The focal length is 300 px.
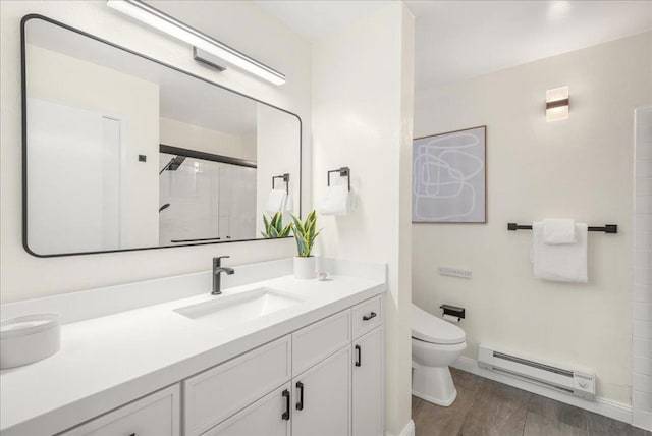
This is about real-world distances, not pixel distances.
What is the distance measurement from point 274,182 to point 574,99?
2110 mm

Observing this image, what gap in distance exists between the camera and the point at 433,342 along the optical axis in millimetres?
1955

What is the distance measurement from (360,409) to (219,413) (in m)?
0.83

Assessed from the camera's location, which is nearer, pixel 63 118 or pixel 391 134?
pixel 63 118

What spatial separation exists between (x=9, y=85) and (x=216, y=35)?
854 mm

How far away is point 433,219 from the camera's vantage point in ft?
8.73

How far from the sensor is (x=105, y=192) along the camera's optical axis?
3.67ft

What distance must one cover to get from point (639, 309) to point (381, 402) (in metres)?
1.65

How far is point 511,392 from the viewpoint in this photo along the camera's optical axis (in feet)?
7.05

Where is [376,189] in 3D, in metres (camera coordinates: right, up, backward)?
(0.29, 0.16, -1.69)

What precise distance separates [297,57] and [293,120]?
417 millimetres

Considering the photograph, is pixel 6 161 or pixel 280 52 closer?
pixel 6 161

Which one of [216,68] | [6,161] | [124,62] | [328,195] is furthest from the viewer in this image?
[328,195]

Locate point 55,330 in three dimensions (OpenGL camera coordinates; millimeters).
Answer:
(-731, -304, -801)

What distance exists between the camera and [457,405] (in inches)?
78.9

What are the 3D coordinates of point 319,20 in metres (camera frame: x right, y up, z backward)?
(-0.04, 1.19, -1.78)

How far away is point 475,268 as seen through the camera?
2.45m

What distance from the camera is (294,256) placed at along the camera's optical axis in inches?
75.0

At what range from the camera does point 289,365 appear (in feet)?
3.49

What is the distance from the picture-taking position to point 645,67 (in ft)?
5.97

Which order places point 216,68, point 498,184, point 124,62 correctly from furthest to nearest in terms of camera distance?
point 498,184, point 216,68, point 124,62

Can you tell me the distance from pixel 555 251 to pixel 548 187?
454mm
